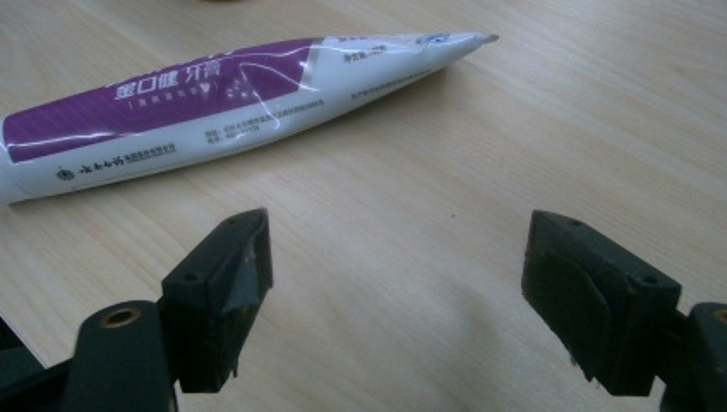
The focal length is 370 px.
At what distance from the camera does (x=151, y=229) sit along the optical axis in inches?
5.46

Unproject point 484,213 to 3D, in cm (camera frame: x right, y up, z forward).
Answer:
(4.6, -0.3, 14.1)

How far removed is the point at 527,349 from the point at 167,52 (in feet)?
0.668

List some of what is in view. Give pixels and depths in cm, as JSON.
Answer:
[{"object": "toothpaste tube", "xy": [223, 98], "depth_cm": 13.7}]

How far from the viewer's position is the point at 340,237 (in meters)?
0.137

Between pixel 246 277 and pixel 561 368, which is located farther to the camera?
pixel 561 368

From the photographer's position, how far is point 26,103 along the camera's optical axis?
0.552 feet

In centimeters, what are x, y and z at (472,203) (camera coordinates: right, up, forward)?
(4.2, 0.1, 14.3)

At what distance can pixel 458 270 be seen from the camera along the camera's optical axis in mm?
131

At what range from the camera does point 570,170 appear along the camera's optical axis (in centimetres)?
15.0

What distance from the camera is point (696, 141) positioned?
0.156m

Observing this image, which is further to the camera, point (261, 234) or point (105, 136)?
point (105, 136)

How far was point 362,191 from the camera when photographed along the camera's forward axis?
0.478 feet

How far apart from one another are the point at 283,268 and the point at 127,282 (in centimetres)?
5.4

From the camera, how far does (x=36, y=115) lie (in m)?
0.127

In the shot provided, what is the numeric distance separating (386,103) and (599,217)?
97 mm

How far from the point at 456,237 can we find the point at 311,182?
6.0cm

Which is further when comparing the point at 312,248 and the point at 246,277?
the point at 312,248
